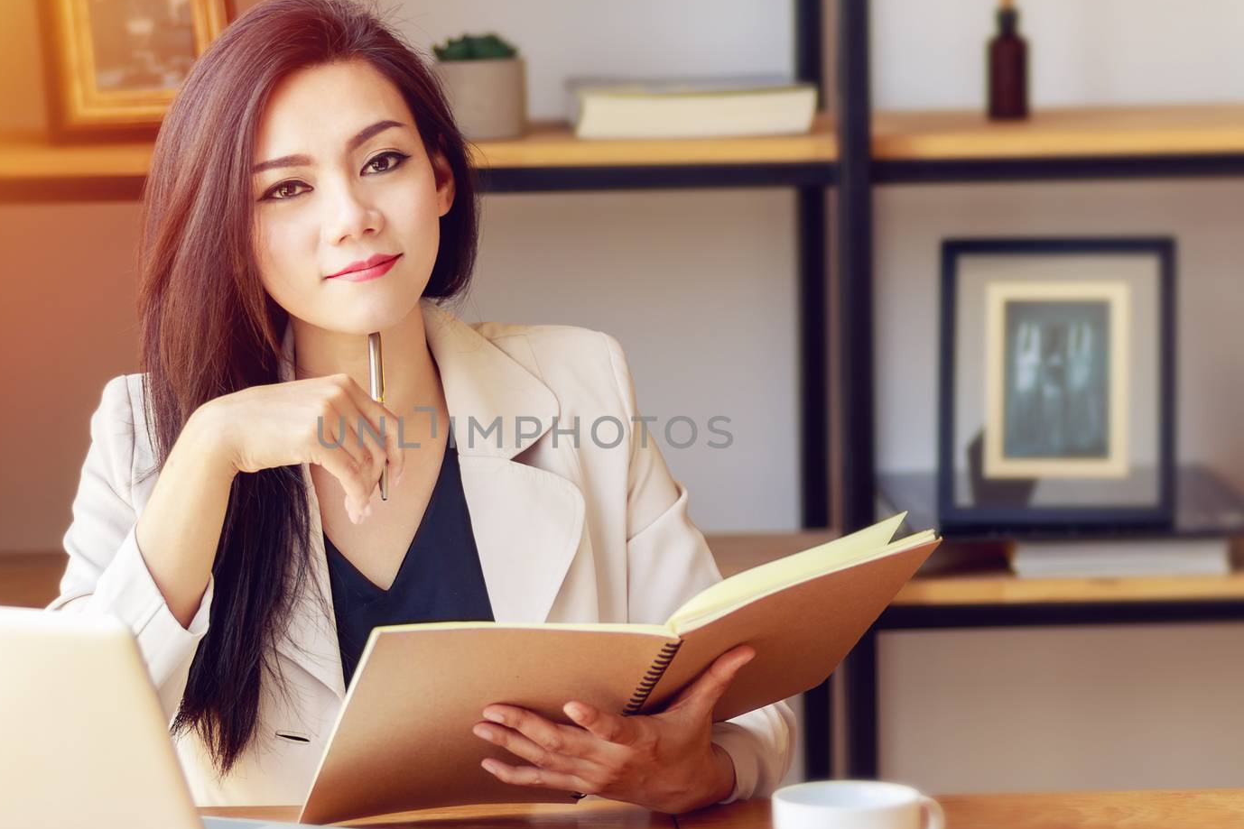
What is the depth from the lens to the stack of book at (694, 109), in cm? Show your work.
Opposite edges: (575, 109), (817, 109)
Physical size across the view ≈ 18.9 cm
Apparent size = 817 - 575 = 242 px
Focal length ≈ 3560 px
Distance from the camera = focal length × physical size / apparent size = 3560 × 18.9 / 242 = 278.0 cm
